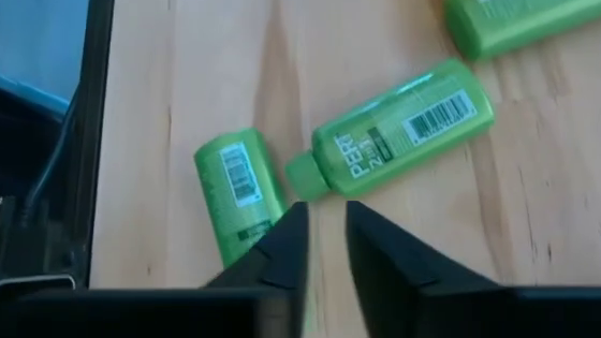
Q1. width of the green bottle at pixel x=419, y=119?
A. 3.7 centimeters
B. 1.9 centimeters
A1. A. 3.7 centimeters

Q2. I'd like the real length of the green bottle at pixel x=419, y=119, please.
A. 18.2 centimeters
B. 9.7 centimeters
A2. B. 9.7 centimeters

